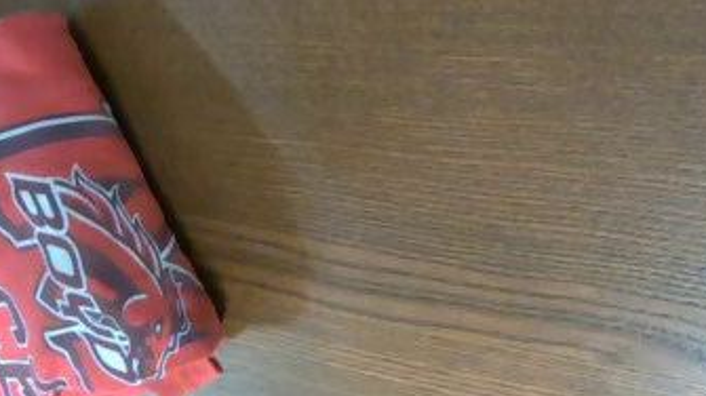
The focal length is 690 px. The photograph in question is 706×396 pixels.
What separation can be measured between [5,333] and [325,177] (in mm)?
164

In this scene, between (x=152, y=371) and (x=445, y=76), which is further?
(x=152, y=371)

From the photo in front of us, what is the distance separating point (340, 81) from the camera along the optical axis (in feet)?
0.855

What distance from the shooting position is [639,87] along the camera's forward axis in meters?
0.218

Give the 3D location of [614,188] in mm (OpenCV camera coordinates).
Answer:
(88, -3, 229)

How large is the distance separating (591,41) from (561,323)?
100 mm

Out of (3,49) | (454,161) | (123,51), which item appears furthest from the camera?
(123,51)

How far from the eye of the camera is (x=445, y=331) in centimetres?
26.9

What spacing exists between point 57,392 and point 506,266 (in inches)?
8.13

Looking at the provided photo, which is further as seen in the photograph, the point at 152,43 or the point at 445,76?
the point at 152,43

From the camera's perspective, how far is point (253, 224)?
295 millimetres

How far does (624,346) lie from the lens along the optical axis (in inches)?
9.48

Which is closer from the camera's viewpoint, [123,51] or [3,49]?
[3,49]

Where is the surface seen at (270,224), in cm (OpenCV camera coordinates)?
(-3.5, 1.1, 29.1)

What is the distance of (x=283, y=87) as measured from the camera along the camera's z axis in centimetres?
27.2

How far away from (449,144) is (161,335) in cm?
13.8

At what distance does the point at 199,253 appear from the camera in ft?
1.023

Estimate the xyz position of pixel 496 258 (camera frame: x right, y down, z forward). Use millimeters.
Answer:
(53, 22, 253)

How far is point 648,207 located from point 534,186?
38 mm

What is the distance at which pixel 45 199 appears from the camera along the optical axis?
0.272m

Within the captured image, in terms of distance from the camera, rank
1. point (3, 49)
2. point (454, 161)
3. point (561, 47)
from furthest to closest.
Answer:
point (3, 49) → point (454, 161) → point (561, 47)

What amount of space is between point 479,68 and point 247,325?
15.6 cm

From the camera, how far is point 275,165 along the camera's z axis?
0.282 metres
